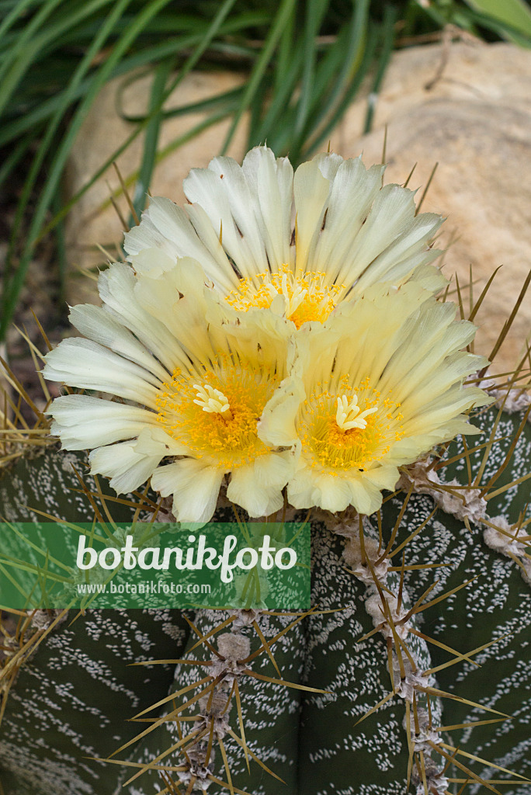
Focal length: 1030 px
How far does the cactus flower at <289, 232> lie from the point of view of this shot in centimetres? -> 26.3 centimeters
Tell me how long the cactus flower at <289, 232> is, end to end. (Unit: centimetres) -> 7.5 centimeters
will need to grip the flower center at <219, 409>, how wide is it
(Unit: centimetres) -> 2.8 centimeters
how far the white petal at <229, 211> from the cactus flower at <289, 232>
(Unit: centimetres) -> 1.6 centimeters
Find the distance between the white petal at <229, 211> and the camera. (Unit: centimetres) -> 25.9 centimeters
